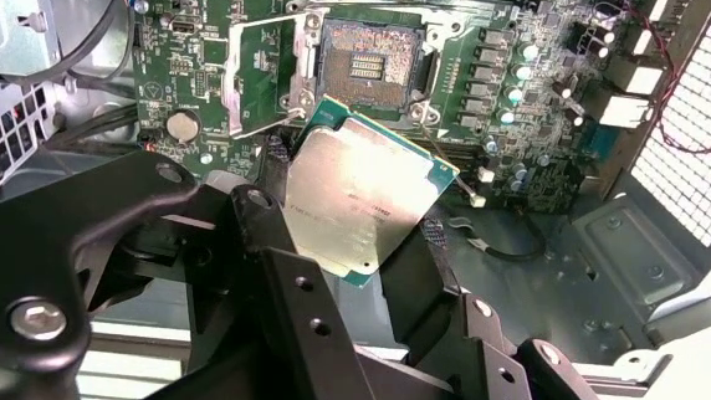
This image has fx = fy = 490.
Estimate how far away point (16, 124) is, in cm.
29.2
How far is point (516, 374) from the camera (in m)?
0.096
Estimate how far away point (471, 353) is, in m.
0.099
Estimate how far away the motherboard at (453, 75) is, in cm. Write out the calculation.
Physical size ≈ 30.4 cm
Edges: (136, 75), (660, 75)
Size in the image = 660 - 136 = 524 px
Distance from the camera = focal length × physical size / size in the image = 490 × 30.4 / 524 = 28.4 cm
